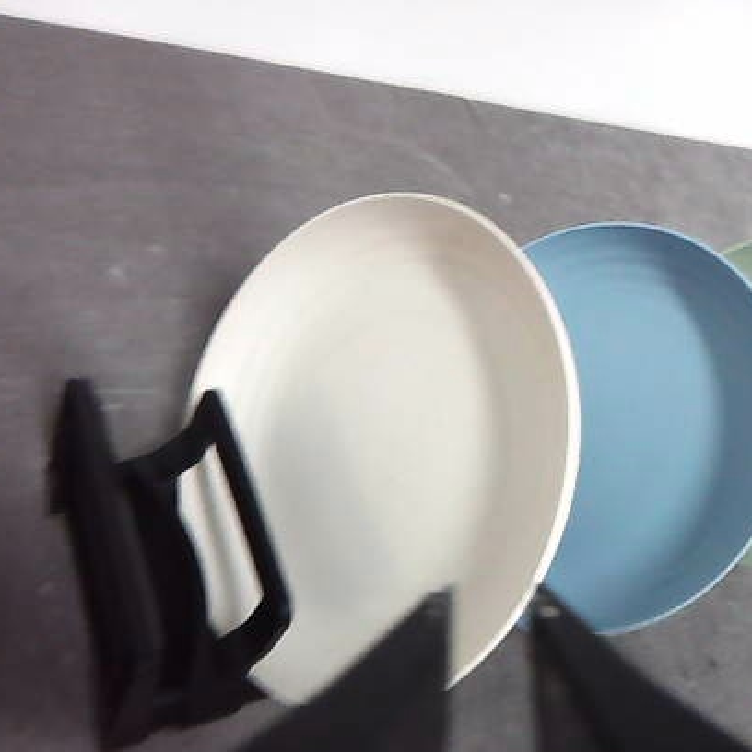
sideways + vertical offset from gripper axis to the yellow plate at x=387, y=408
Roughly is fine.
4 cm to the left, then 4 cm down
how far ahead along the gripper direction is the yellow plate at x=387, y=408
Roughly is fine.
approx. 22 cm
